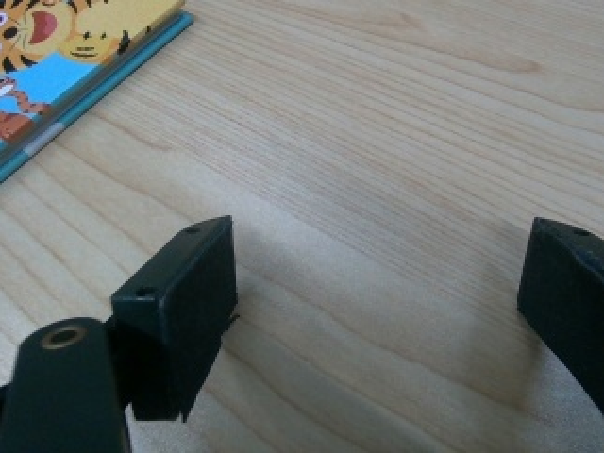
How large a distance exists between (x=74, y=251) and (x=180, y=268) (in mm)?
62

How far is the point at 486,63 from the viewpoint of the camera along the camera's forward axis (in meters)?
0.140

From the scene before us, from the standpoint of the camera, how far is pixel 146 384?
6.7 cm

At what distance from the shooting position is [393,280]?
0.345 feet

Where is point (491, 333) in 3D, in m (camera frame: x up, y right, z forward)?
(-0.026, 0.046, 0.096)

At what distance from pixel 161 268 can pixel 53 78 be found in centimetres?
10.0

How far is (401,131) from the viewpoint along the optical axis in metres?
0.128

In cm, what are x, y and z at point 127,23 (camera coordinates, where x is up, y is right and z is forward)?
(7.0, -6.0, 14.7)

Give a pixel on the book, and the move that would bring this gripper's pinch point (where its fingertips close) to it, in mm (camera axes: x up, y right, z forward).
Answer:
(23,85), offset (50, -105, 24)

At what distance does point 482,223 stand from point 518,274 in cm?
1.7

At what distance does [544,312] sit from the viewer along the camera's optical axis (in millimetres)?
78

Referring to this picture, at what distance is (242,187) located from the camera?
0.123 metres

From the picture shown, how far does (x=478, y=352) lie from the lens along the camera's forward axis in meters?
0.095

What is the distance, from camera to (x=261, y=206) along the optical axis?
4.69 inches

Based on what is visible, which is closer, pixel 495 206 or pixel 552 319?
pixel 552 319

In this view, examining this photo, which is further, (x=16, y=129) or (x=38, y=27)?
(x=38, y=27)

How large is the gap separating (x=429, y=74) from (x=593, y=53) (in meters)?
0.061

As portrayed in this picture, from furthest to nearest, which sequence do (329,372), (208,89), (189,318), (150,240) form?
(208,89) > (150,240) > (329,372) > (189,318)
